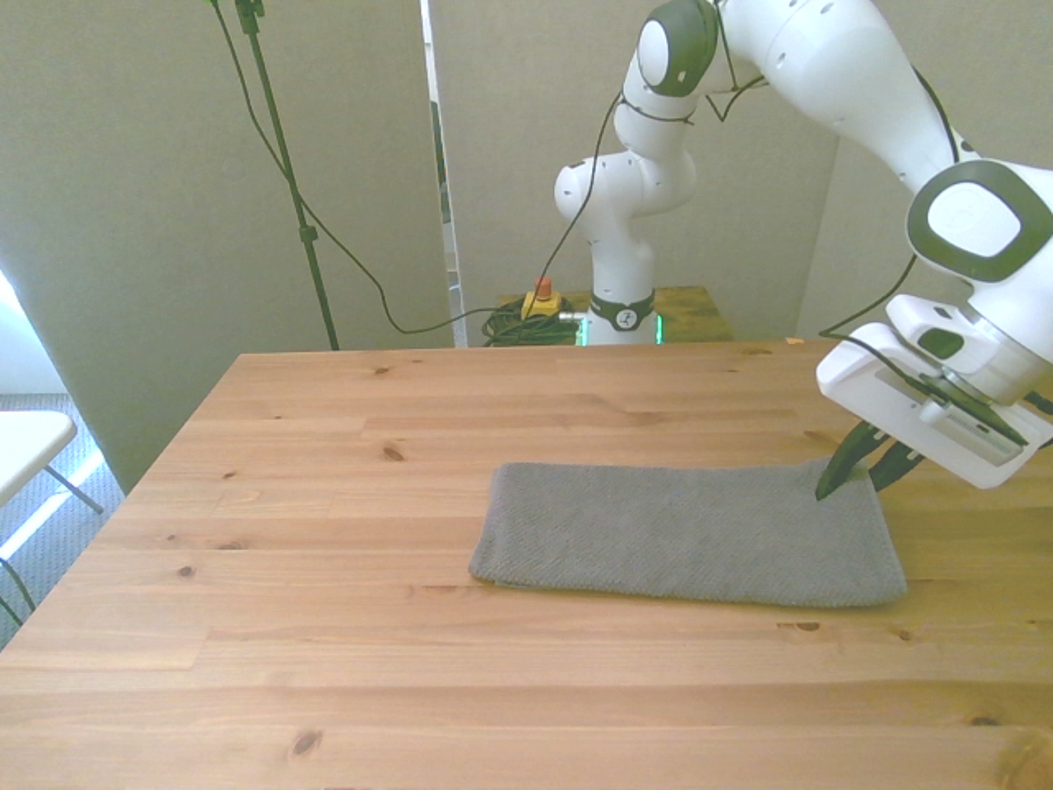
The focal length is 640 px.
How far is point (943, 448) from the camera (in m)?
0.577
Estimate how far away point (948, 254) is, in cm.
52.8
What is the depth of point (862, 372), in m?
0.557
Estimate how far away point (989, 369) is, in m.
0.512
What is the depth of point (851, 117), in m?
0.643
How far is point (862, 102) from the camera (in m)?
0.629
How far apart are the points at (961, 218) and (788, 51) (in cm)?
24.3
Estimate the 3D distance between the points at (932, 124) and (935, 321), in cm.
25.4
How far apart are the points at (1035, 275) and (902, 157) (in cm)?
22.6
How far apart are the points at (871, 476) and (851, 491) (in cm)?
2.5
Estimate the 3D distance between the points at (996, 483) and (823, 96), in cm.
40.2
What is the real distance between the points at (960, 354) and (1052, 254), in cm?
9.4
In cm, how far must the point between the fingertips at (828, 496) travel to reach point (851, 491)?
2.2
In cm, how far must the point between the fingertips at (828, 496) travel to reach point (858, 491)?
2.8
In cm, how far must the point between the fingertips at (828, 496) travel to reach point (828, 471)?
3.4
